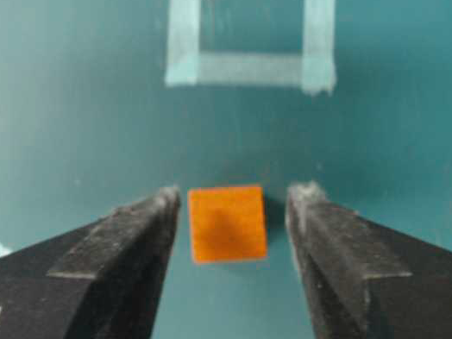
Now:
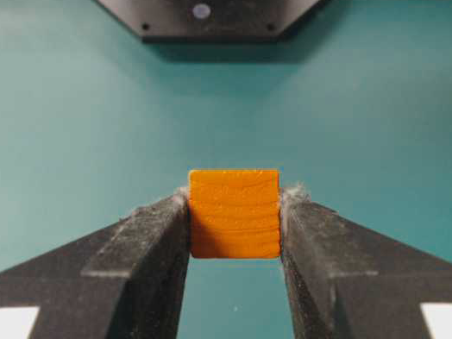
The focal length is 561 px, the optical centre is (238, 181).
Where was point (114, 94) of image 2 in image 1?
out of view
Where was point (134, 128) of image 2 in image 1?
out of view
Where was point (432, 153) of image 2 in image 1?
out of view
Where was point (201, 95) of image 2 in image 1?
out of view
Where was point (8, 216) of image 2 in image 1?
out of view
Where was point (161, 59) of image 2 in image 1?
out of view
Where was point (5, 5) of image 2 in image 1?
out of view
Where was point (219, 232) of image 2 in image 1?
moved
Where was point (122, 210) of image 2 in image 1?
out of view
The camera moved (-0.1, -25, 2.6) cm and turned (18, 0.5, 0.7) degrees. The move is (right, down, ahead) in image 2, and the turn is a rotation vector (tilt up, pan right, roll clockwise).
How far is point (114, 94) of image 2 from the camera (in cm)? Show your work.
Match in image 1: out of view, so can't triangulate
Depth ≈ 33.3 cm
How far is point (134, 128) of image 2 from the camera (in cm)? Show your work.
Match in image 1: out of view, so can't triangulate
Depth ≈ 32.6 cm
